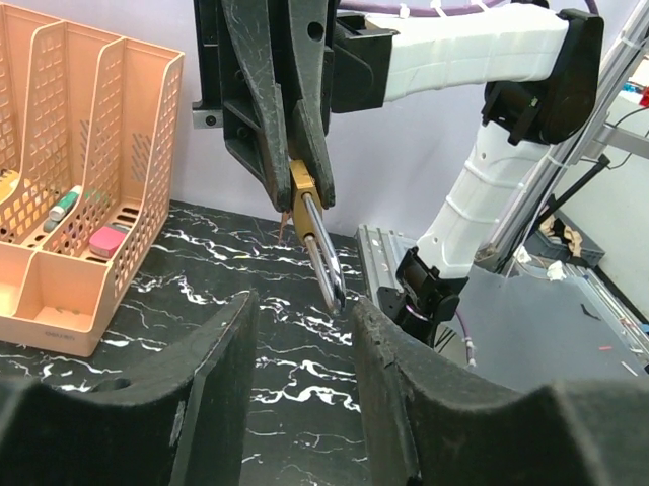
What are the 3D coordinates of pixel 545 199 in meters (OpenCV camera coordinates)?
(0.416, -0.081, 0.841)

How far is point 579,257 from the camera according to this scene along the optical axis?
2.618 meters

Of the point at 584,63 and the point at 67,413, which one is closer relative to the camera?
the point at 67,413

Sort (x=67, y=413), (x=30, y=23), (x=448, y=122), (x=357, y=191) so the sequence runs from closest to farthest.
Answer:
(x=67, y=413) → (x=30, y=23) → (x=448, y=122) → (x=357, y=191)

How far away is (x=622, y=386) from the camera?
0.112 feet

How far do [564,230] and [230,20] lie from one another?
294.9 centimetres

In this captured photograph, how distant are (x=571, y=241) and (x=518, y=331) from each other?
85.93 inches

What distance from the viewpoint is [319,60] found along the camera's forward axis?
20.1cm

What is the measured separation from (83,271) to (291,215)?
40.1cm

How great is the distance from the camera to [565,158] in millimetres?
793

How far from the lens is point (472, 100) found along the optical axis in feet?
2.533

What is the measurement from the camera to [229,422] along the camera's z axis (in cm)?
9.7

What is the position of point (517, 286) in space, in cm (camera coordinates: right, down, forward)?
(39.0, 8.7, 89.8)

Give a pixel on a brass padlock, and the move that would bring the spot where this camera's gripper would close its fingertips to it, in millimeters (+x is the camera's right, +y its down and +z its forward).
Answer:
(302, 187), offset (-1, -42, 35)

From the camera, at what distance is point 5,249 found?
1.554 ft

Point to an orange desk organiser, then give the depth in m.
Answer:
(27, 182), 0.579 m

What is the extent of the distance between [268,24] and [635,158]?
3170 millimetres

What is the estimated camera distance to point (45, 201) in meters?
0.640

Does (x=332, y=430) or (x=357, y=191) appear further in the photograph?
(x=357, y=191)
